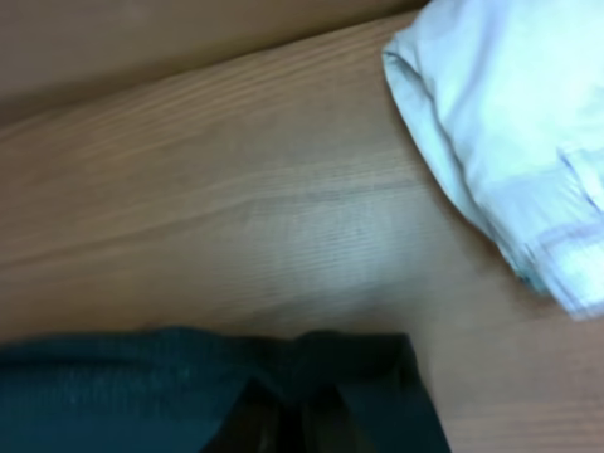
Q1. Which is closest to the camera between the point at 568,183 and the point at 87,254?
A1. the point at 568,183

Q2. From the camera's point of view, is the point at 506,58 more than 500 mm away? Write 1 for yes and 0 for no.
A2. 0

Q3. What's the distance to the point at 35,409 from the camera position?
A3. 385 mm

Q4. Depth check: which is nearer the camera, the point at 346,317 or the point at 8,149?
A4. the point at 346,317

Q5. How far away does the point at 559,326 sit from the point where this was shot?
A5. 345 mm

Q6. If you stretched a string from the point at 568,183 straight to the point at 346,317, how long would it be?
A6. 203 mm

Q7. Please estimate how far the point at 35,409 lies from the point at 87,254.
A7. 156 mm

